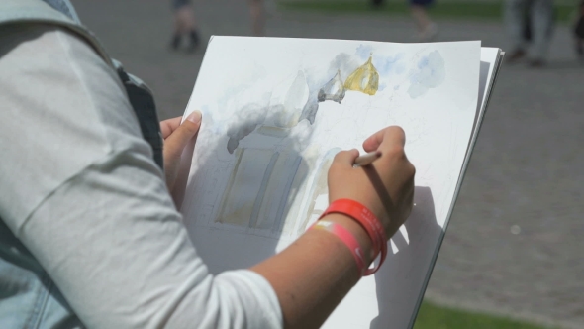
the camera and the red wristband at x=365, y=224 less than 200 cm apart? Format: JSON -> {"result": true}
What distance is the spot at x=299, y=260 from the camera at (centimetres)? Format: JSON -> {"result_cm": 98.6}
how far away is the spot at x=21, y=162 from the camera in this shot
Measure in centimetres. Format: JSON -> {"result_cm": 91.4}
